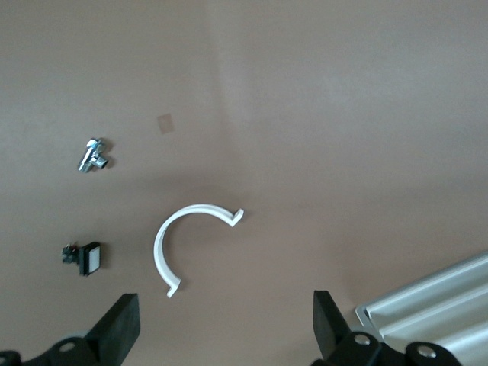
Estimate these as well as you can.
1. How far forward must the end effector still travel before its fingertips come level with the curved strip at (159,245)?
0.341 metres
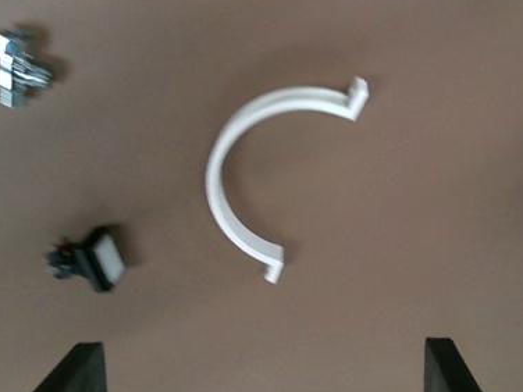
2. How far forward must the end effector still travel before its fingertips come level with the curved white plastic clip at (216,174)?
0.286 metres
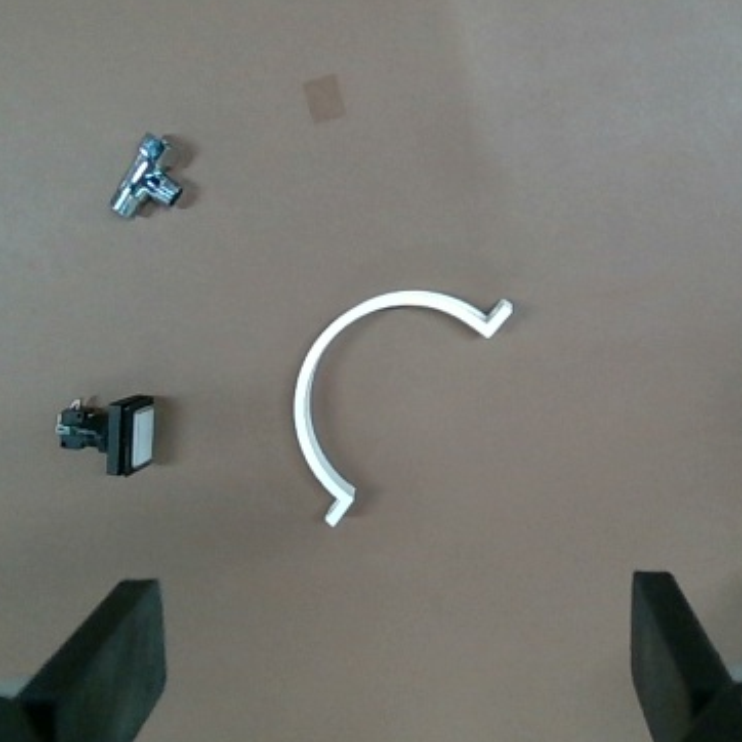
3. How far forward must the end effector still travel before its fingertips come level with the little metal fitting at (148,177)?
0.382 metres
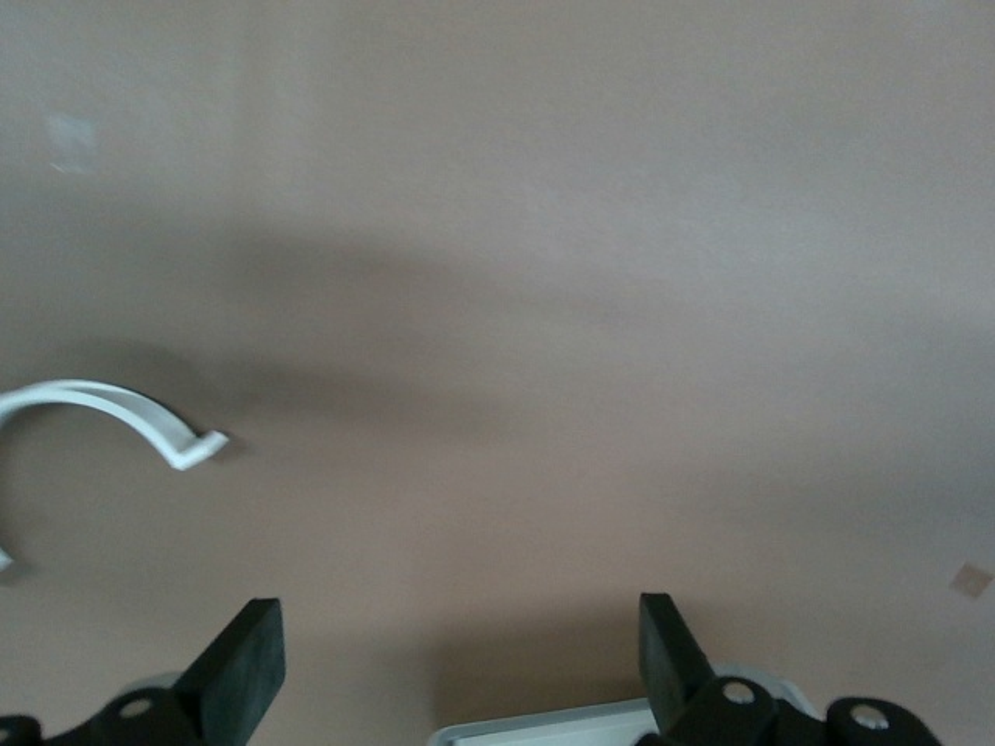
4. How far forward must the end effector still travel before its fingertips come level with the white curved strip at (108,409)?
0.201 metres
